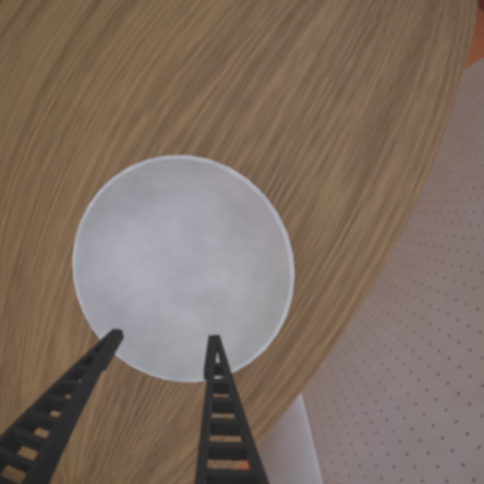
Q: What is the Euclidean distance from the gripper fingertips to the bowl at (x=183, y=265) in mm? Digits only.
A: 113
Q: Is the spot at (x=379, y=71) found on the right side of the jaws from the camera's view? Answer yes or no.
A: yes
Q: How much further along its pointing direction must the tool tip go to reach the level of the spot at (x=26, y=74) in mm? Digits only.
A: 177
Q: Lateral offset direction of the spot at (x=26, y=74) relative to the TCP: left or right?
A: left
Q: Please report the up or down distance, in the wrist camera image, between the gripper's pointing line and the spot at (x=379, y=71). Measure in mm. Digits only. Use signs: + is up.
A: 181
